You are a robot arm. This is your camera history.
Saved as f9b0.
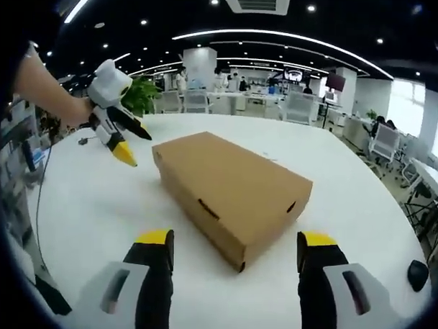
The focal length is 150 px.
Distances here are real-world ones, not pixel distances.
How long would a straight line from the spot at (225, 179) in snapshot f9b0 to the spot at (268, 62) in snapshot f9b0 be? Approximately 261.2 in.
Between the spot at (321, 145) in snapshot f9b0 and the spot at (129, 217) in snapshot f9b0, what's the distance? Approximately 30.6 in.
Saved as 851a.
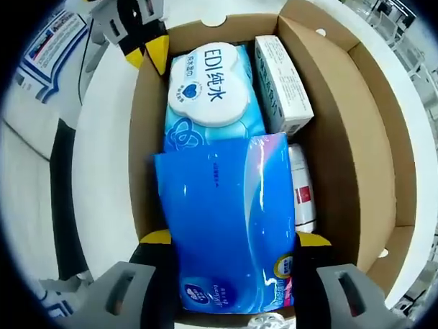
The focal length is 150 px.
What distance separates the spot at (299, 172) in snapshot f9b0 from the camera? Approximately 15.5 in.
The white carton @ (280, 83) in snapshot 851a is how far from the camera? Approximately 4.4 in.
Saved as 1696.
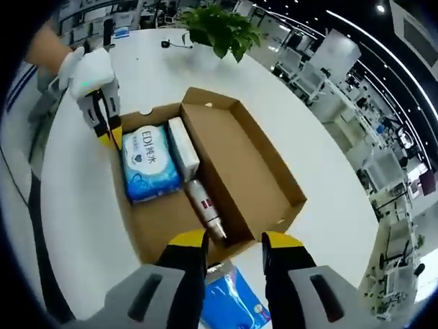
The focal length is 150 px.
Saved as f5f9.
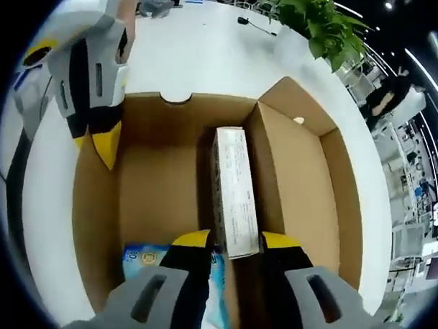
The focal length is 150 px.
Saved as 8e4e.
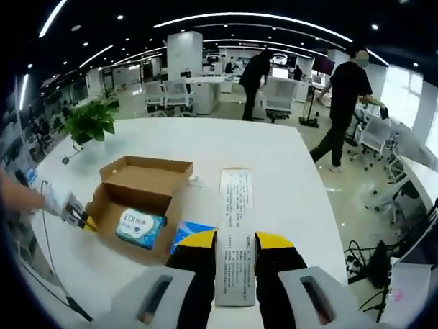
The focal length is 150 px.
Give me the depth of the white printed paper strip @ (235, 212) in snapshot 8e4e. Approximately 4.3 in.
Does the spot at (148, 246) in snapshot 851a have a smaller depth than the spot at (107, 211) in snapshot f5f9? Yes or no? Yes.
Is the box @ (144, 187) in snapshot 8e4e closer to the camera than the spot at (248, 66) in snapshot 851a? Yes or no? No.
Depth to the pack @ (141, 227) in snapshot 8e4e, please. Approximately 12.5 in.
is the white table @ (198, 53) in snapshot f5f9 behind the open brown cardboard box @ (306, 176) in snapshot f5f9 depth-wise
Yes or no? Yes.
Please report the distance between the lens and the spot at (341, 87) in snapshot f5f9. Approximately 21.9 in.
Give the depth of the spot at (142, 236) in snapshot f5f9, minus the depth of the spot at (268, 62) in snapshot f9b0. -189.2 in.
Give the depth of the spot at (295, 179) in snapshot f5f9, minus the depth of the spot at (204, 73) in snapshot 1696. -18.1 in.
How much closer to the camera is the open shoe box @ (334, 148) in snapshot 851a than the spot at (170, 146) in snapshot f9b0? 9.1 in.
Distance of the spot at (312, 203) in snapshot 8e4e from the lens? Approximately 17.0 in.
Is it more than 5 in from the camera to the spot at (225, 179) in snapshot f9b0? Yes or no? Yes.
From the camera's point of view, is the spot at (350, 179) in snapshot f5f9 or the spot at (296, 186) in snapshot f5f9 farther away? The spot at (350, 179) in snapshot f5f9.
